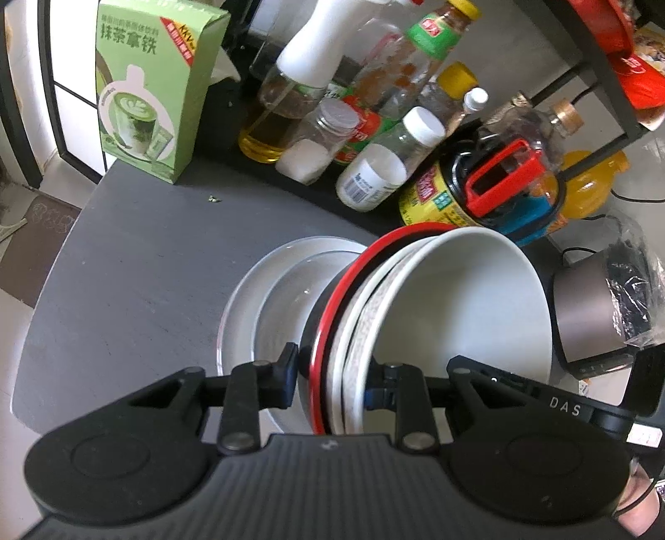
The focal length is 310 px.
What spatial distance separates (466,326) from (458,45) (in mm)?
367

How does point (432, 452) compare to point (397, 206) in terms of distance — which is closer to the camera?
point (432, 452)

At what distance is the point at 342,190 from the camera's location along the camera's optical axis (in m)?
0.339

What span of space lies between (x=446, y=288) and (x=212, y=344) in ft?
0.622

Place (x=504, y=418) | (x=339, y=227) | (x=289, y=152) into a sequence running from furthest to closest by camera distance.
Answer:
(x=339, y=227), (x=289, y=152), (x=504, y=418)

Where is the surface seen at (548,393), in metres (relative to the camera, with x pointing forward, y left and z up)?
(0.134, -0.124, -0.065)

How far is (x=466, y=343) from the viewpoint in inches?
7.97

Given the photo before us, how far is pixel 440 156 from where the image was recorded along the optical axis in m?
0.313

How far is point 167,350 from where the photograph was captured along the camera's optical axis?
8.86 inches

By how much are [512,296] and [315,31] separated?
24.2 cm

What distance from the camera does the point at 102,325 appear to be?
202mm

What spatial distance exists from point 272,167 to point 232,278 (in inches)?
5.07

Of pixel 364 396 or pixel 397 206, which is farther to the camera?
pixel 397 206

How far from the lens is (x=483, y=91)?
221 mm

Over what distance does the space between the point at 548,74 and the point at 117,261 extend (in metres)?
0.563

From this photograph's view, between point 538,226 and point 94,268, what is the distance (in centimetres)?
44.3

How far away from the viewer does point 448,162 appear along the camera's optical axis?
0.987 feet

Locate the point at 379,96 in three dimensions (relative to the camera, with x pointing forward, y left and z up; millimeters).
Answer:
(261, -50, 176)

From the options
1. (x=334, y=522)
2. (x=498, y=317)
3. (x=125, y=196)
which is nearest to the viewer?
(x=334, y=522)

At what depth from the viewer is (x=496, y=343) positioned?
0.626 feet

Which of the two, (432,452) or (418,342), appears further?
(418,342)

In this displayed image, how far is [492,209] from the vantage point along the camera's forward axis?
0.304 m

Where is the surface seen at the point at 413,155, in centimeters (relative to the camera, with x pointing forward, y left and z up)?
(28.6, -8.5, 12.4)
